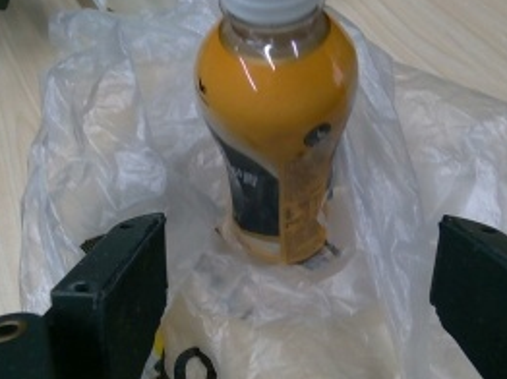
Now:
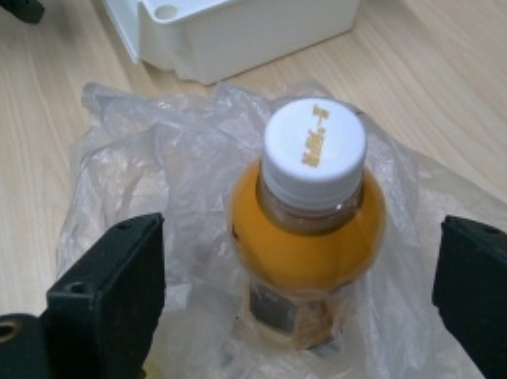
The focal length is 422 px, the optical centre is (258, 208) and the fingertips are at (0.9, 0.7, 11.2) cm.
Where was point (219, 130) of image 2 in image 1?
[183, 29]
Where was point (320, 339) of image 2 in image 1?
[310, 250]
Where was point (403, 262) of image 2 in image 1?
[382, 134]
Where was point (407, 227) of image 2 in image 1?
[383, 102]
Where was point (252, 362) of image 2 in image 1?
[241, 272]
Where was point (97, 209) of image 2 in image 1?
[67, 114]
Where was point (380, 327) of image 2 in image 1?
[368, 208]
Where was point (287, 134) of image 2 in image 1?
out of view
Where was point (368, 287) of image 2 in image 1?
[349, 163]
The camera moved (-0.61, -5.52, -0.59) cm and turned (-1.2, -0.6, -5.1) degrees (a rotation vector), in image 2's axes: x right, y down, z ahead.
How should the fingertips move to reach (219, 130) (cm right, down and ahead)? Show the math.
In image 1: (183, 29)
Lens distortion: small
With the camera's turn undone = (183, 29) rotated by (1.2, 0.6, 5.1) degrees = (204, 13)
Shift in y = 13 - 130 = -117 px
Pixels from centre = 13 - 208 = -195 px
Depth = (focal length * move down - pixels from centre * move ahead) / shift = (422 * (-5.52) - (-195) * (-0.59)) / (-117) = (-2329.44 - 115.05) / (-117) = -2444.49 / (-117) = 20.9 cm
Right of the camera = (x - centre x) * depth / focal length = (219 - 258) * 20.9 / 422 = -1.9 cm
Down from the camera = (y - centre y) * depth / focal length = (130 - 208) * 20.9 / 422 = -3.9 cm
Offset = (right, down, depth) - fingertips = (-1.9, -3.9, 20.9) - (0.9, 0.7, 11.2) = (-2.8, -4.6, 9.7) cm
Between the fingers? no
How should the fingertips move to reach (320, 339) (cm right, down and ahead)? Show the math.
In image 1: (310, 250)
Lens distortion: small
With the camera's turn undone = (310, 250) rotated by (1.2, 0.6, 5.1) degrees = (311, 246)
Shift in y = 246 - 339 = -93 px
Pixels from centre = 246 - 208 = 38 px
Depth = (focal length * move down - pixels from centre * move ahead) / shift = (422 * (-5.52) - 38 * (-0.59)) / (-93) = (-2329.44 - (-22.42)) / (-93) = -2307.02 / (-93) = 24.8 cm
Right of the camera = (x - centre x) * depth / focal length = (320 - 258) * 24.8 / 422 = 3.6 cm
Down from the camera = (y - centre y) * depth / focal length = (339 - 208) * 24.8 / 422 = 7.7 cm
Offset = (right, down, depth) - fingertips = (3.6, 7.7, 24.8) - (0.9, 0.7, 11.2) = (2.7, 7.0, 13.6) cm
Between the fingers? no
